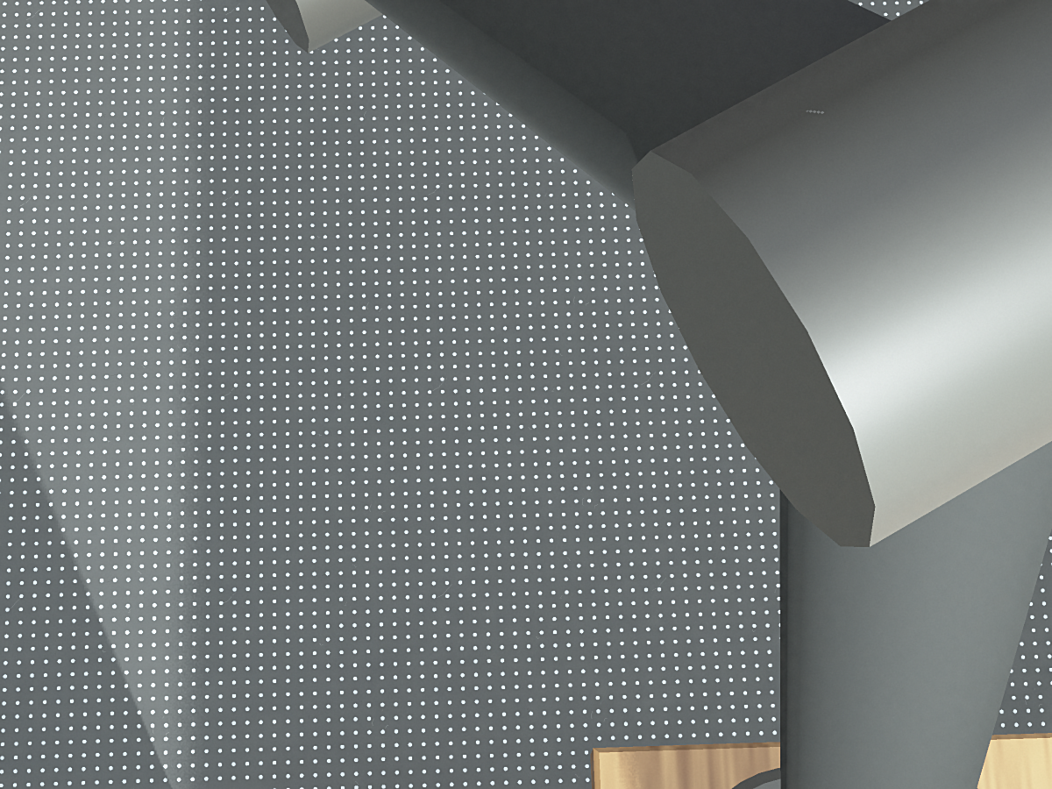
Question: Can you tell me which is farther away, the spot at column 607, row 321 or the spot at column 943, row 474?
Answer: the spot at column 607, row 321

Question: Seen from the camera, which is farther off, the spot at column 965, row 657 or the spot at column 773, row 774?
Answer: the spot at column 773, row 774

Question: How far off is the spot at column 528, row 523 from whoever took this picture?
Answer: ~1.64 metres

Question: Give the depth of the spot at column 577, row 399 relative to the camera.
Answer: ~1.67 metres

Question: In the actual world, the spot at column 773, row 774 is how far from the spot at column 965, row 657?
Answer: ~0.35 metres

